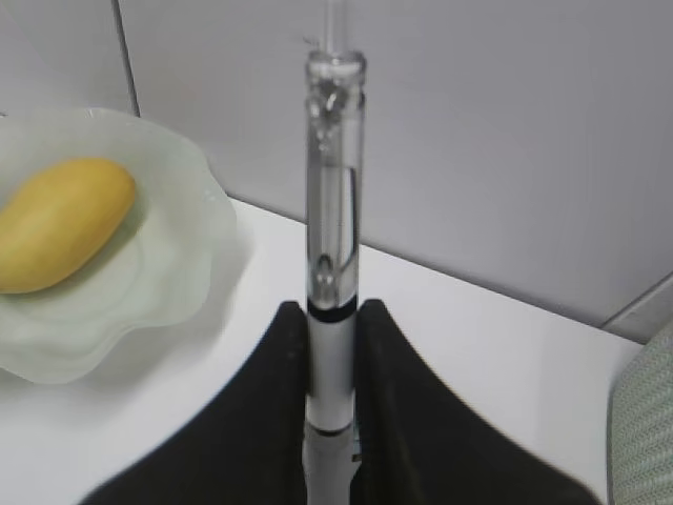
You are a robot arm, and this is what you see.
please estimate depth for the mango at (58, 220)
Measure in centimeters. It's roughly 33 centimeters from the lens.
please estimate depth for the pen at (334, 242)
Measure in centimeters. It's roughly 9 centimeters from the lens.
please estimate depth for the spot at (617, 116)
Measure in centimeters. It's roughly 27 centimeters from the lens.
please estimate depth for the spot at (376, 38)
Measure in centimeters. It's roughly 28 centimeters from the lens.
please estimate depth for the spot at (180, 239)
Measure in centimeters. It's roughly 38 centimeters from the lens.
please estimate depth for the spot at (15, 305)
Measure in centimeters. It's roughly 34 centimeters from the lens.
